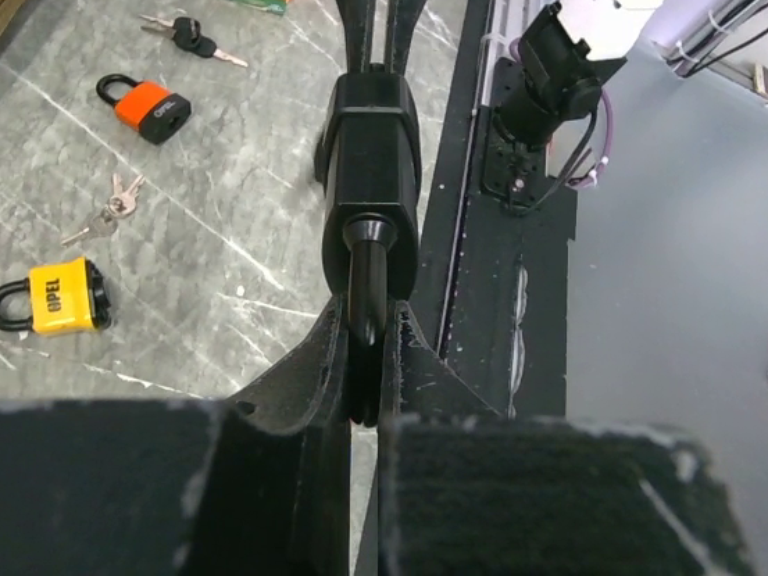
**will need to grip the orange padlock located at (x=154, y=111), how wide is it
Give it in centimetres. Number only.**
4.2

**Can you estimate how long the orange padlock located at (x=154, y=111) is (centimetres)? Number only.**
7.6

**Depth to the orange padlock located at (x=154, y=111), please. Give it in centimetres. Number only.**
43.3

